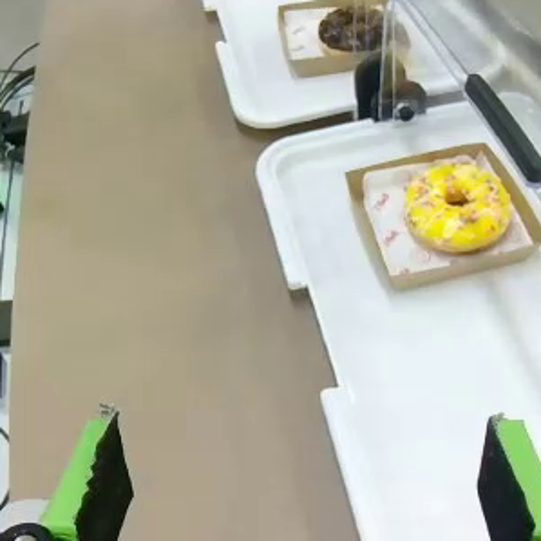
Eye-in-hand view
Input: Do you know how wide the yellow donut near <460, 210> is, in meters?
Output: 0.093 m
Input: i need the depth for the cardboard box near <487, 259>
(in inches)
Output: 20.8 in
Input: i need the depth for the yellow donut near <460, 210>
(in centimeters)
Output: 54.8 cm
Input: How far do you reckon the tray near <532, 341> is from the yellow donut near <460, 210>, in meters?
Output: 0.128 m
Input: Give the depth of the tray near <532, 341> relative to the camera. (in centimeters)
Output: 49.4 cm
